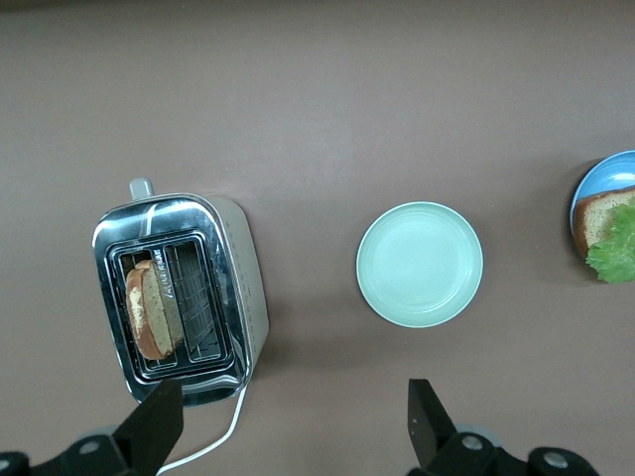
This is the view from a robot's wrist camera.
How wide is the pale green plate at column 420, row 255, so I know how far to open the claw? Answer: Looks like 19.8 centimetres.
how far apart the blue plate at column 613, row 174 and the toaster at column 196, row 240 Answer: Looks like 63.3 centimetres.
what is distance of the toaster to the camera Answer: It's roughly 43.0 centimetres from the lens.
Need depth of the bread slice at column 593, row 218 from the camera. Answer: 57.6 centimetres or so.
